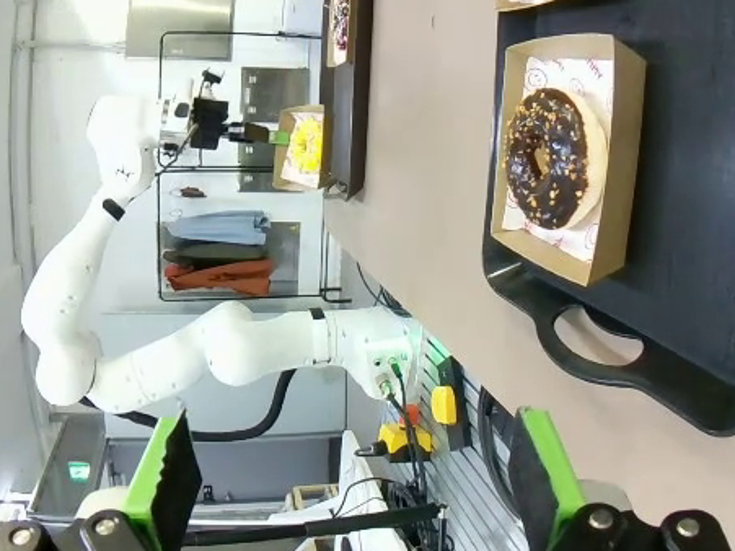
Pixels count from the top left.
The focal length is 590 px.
- the point at (571, 432) distance from lens: 15.9 inches
- the point at (404, 359) depth: 44.0 inches
- the point at (160, 287) depth value: 181.7 inches
- camera depth of the point at (333, 403): 187.8 inches
